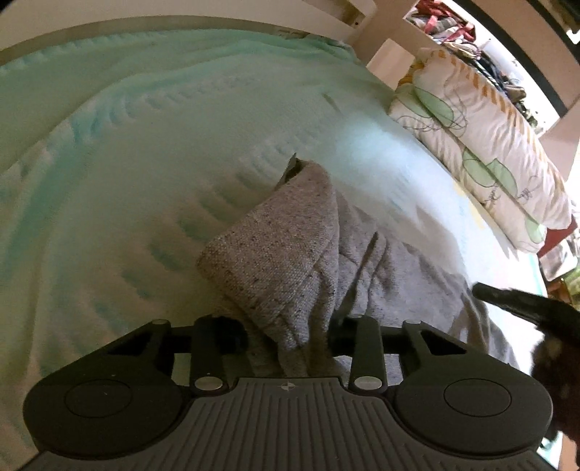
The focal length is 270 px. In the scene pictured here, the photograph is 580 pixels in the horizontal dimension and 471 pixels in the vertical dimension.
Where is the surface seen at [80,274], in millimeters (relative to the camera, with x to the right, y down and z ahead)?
(-118, 14, 114)

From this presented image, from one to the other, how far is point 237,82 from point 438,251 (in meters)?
0.35

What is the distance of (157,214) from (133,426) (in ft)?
0.46

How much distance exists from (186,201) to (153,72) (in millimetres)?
192

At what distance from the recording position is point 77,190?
5.26 inches

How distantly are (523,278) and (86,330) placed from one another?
2.807ft

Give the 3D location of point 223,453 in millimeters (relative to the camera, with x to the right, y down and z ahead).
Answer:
(-14, 39, 40)

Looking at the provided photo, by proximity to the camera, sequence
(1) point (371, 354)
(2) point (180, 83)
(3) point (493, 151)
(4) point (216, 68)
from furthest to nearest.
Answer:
(3) point (493, 151)
(4) point (216, 68)
(2) point (180, 83)
(1) point (371, 354)

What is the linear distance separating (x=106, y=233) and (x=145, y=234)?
0.03 metres

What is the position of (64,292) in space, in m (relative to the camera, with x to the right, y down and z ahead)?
(-0.124, 0.023, 0.105)

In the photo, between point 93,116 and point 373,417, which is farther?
point 93,116

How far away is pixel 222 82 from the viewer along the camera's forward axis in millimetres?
282

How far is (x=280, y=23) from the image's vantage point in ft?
1.39

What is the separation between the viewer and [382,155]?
39.6 centimetres

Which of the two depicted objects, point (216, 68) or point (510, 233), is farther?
point (510, 233)

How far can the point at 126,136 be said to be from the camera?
0.571 feet

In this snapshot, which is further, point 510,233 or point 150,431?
point 510,233

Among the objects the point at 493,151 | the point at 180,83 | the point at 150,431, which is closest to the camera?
the point at 150,431

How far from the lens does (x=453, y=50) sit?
3.613ft

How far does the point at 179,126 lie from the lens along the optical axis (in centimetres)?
20.9

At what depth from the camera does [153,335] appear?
82 millimetres

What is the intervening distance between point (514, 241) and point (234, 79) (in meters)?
0.82

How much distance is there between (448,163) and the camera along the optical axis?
588 mm
